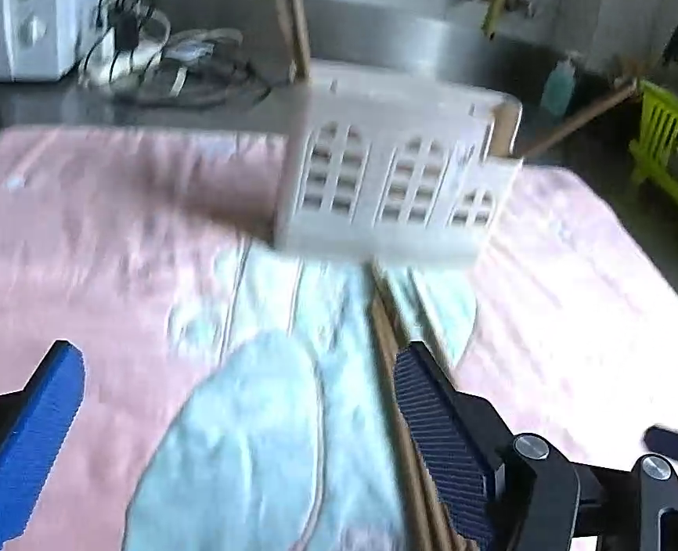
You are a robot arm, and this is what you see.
Query: Depth estimate for pixel 283,314, please. Tell me briefly.
Result: The camera is 341mm from pixel 283,314.
Query: What is the Euclidean distance between the pink cloth at 79,247 and pixel 644,145? Tell me briefly.
Result: I get 927mm.
Query: Report the depth value at the pink cloth at 79,247. Tell me briefly.
Result: Estimated at 337mm.
Query: Depth of pixel 644,145 from the viewer? Tell me briefly.
Result: Maybe 763mm.
Query: Camera-wise, pixel 592,187 or pixel 77,248, which is closer? Tell me briefly.
Result: It looks like pixel 77,248 is nearer.
Query: quick q: pixel 370,223 farther from cam than pixel 521,217?
Result: no
Query: What's the z-distance of pixel 115,131 from the camera? Tell me briefly.
Result: I'd say 492mm.
Query: What's the 3D distance pixel 115,131 to pixel 592,187? Tell me briefly.
Result: The distance is about 711mm.
